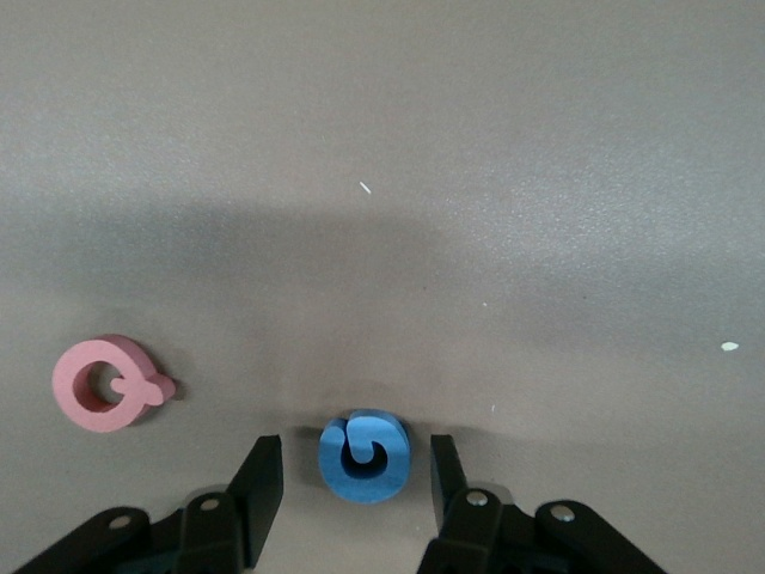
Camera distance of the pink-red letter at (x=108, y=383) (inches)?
Looks like 6.5 inches.
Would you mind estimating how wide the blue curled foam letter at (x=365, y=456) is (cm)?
About 3.1 centimetres.
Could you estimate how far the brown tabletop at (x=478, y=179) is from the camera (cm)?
15.1 centimetres, roughly.
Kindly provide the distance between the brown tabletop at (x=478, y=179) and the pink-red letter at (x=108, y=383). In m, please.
About 0.148 metres.
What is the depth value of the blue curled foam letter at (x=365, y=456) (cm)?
It's roughly 15.6 centimetres from the lens.
